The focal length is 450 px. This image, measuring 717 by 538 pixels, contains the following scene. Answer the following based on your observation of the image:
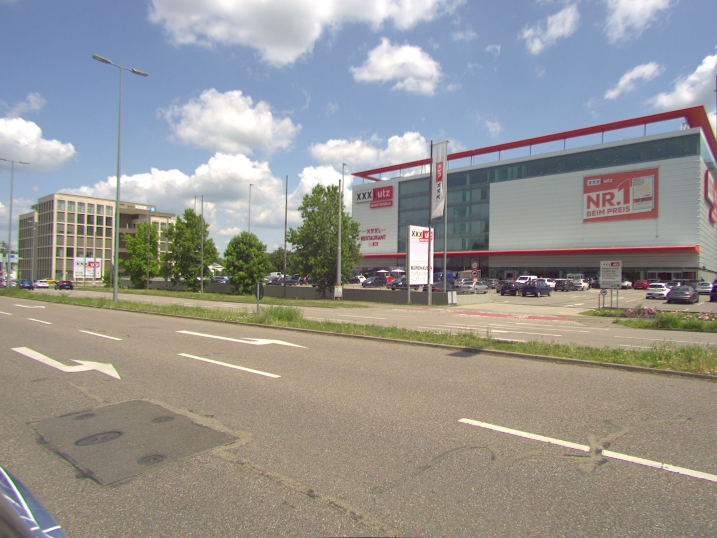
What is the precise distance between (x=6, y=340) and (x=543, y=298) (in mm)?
40833

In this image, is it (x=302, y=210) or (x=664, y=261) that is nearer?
(x=302, y=210)

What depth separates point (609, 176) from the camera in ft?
251

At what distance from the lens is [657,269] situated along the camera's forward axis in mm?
71696

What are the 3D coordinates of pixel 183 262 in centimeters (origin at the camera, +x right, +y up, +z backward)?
(-2184, 81, -5644)

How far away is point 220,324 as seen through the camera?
14.2 metres

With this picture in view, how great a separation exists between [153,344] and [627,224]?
269ft

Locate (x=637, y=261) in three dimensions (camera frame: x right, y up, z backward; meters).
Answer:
(46.49, 1.16, -73.19)

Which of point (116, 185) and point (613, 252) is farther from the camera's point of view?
point (613, 252)

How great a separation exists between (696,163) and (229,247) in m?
70.6

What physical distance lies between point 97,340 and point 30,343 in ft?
4.41

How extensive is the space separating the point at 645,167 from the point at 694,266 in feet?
56.3

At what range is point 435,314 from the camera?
25.8 meters

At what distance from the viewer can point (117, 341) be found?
420 inches

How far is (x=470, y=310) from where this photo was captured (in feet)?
90.7

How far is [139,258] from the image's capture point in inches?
2670

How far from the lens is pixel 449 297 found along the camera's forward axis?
123 feet

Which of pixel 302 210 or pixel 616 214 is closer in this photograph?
pixel 302 210

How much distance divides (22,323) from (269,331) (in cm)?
1013

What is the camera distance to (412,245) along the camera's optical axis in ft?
107

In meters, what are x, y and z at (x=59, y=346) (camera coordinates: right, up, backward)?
(-6.51, -1.65, -9.93)

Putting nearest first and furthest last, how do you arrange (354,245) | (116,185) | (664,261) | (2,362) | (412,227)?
(2,362) < (116,185) < (412,227) < (354,245) < (664,261)

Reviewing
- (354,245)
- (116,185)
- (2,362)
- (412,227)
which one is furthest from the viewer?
(354,245)
